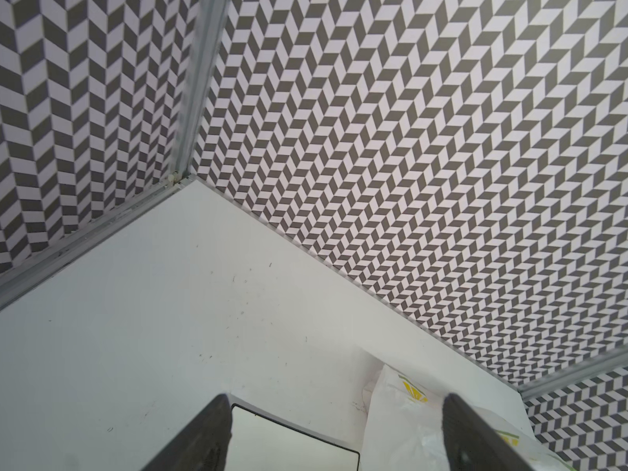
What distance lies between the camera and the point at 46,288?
36.3 cm

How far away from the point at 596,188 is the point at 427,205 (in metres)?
0.303

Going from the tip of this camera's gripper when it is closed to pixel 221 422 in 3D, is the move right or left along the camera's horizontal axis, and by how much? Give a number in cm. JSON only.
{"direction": "left", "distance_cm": 3.4}

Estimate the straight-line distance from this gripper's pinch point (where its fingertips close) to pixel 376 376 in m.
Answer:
0.506

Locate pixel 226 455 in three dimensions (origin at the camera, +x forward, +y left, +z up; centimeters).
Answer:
(8.4, 2.9, -6.8)

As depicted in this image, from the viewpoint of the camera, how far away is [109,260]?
0.422 metres

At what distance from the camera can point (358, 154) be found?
551 mm

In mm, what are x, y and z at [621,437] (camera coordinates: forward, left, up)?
(551, -751, -459)

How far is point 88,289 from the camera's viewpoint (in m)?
0.384

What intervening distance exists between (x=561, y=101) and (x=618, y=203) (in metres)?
0.237

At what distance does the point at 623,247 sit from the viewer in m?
0.511

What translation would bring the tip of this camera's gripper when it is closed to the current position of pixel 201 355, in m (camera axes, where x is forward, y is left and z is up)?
(0.308, 0.174, -0.114)

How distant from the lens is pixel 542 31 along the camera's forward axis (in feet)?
1.308

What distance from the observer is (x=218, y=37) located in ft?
1.646

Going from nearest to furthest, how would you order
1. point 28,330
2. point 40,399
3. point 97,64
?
point 40,399
point 28,330
point 97,64

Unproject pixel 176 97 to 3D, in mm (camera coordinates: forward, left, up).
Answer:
(536, 256, 238)

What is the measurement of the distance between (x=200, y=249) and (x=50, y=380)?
0.257 meters

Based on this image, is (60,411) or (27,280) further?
(27,280)

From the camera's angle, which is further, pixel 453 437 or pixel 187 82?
pixel 187 82

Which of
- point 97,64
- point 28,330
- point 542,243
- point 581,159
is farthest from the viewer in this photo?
point 542,243

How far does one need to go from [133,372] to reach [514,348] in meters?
0.893

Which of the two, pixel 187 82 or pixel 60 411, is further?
pixel 187 82

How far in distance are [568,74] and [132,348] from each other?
75.7 cm

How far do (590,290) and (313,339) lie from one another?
65.6 centimetres

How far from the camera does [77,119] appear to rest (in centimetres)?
37.8

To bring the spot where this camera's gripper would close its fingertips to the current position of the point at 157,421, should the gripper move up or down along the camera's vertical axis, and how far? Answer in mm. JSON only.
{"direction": "down", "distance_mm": 160}

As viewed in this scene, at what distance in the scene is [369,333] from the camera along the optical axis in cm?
60.4
